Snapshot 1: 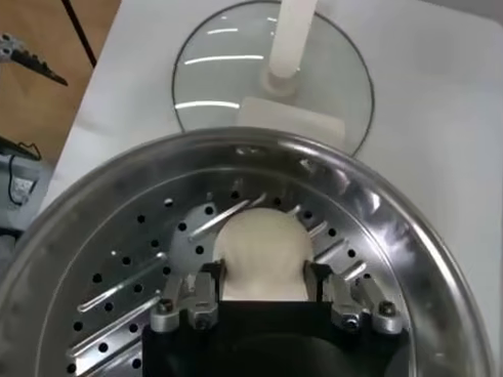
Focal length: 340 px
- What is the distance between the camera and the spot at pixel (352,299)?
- 167 mm
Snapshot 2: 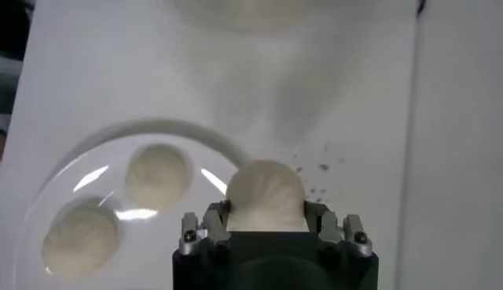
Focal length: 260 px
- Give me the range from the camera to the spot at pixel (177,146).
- 351 mm
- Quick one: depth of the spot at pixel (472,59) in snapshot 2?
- 367 mm
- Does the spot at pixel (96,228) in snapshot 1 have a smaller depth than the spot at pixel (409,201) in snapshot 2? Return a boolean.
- True
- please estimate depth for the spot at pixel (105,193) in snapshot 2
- 340 mm
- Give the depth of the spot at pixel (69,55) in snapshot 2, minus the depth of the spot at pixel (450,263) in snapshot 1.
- 139 mm
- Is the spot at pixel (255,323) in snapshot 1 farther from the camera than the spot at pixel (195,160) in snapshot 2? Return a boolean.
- False
